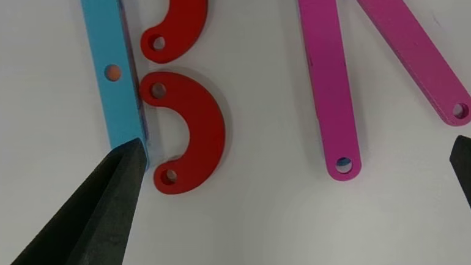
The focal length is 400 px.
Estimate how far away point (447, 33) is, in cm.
22.0
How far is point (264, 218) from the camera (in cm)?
24.2
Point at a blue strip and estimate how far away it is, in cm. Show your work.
Location: (110, 58)
Edge pixels: (93, 60), (131, 52)
Span in the image = sqrt((131 - 93)**2 + (60 - 52)**2) = 39 px
Physical span ~ 2.2 cm
Depth = focal length * physical span / span in the image = 400 * 2.2 / 39 = 22.6 cm
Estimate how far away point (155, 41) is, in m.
0.227
